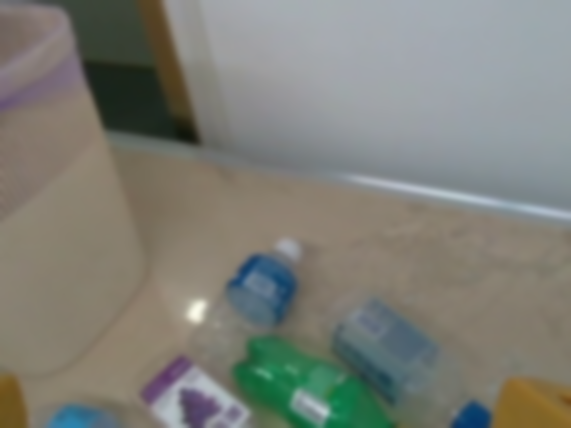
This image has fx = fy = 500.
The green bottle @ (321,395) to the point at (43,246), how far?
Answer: Around 0.273 m
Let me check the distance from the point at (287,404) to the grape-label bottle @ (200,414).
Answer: Around 0.074 m
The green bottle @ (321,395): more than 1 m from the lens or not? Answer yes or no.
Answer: No
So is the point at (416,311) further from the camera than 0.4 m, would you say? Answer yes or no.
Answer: Yes
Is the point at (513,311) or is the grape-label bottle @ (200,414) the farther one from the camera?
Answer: The point at (513,311)
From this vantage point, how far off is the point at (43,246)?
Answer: Around 0.432 m
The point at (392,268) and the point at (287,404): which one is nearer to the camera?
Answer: The point at (287,404)
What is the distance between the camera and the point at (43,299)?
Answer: Around 0.455 m
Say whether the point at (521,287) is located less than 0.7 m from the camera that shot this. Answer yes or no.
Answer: Yes
